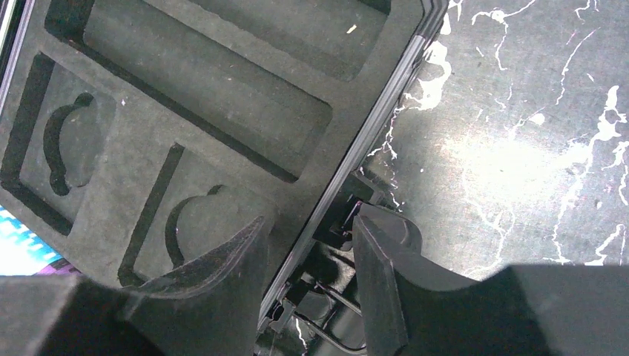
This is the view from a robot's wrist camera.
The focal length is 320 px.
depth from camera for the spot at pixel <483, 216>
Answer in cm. Close to 17.8 centimetres.
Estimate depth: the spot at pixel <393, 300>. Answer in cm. I'd estimate 7.5 centimetres.
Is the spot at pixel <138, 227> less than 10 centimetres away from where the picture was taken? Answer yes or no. No.
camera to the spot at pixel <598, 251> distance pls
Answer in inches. Roughly 6.5 inches.
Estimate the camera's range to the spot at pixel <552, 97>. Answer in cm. 16.4 centimetres or so.
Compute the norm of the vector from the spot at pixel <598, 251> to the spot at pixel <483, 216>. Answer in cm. Looks like 5.8 centimetres.
